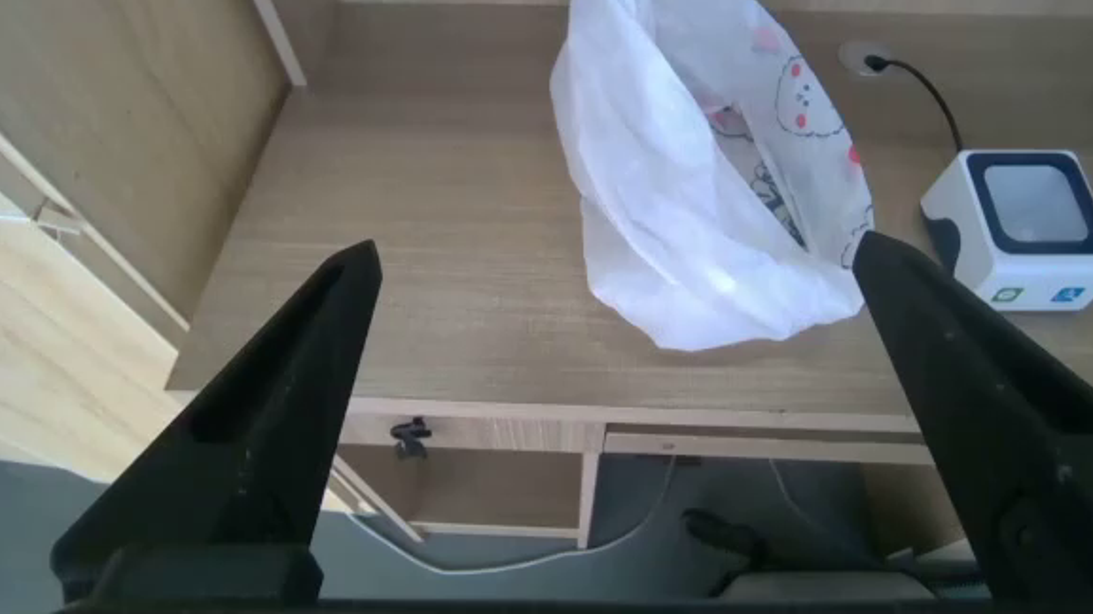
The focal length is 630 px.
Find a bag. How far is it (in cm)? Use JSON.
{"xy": [705, 141], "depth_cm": 43.6}
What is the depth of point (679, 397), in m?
0.439
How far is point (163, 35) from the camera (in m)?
0.465
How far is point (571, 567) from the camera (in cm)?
103.3
